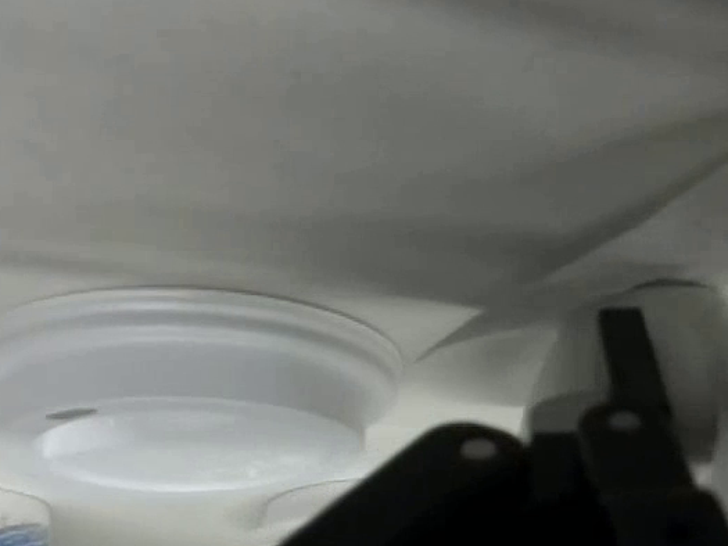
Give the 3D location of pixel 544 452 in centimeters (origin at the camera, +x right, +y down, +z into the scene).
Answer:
(2.3, 2.3, 12.7)

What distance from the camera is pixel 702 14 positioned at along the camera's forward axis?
4.59 inches

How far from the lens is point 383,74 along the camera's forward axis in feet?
0.427

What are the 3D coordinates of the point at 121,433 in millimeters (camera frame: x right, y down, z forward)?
(-48, 32, 216)

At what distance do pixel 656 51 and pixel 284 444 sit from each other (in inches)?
5.19

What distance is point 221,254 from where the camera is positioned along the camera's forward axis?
0.179 m

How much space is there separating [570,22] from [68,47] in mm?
60

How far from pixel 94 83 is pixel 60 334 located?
7.5 centimetres

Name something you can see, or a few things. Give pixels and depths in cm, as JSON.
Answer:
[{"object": "teacup", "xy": [699, 334], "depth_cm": 16.8}]

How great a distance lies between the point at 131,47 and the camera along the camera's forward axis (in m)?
0.127

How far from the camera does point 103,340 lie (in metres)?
0.196

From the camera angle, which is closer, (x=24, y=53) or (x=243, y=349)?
(x=24, y=53)

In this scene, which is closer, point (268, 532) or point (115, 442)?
point (115, 442)

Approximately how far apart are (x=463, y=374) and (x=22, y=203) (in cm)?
10.9

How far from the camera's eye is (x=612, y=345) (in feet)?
0.487

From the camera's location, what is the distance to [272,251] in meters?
0.178

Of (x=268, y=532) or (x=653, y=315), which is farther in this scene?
(x=268, y=532)

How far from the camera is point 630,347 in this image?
146mm
